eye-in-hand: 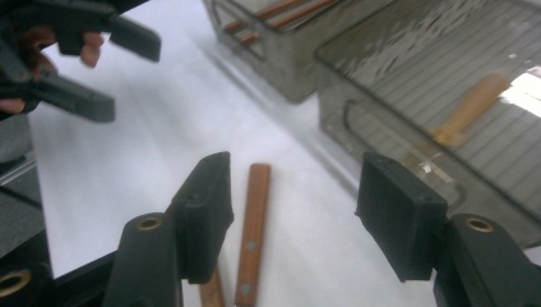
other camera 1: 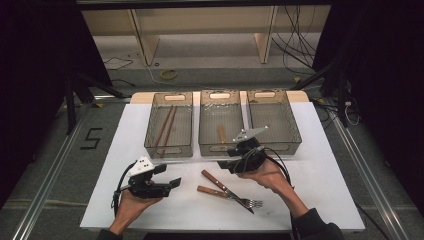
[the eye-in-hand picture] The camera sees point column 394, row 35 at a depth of 22 cm.
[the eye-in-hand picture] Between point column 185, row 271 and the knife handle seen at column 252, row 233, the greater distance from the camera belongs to the knife handle seen at column 252, row 233.
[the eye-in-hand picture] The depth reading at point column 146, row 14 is 38 cm.
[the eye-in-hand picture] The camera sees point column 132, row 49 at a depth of 23 cm.
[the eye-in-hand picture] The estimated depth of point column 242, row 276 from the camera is 18 cm.
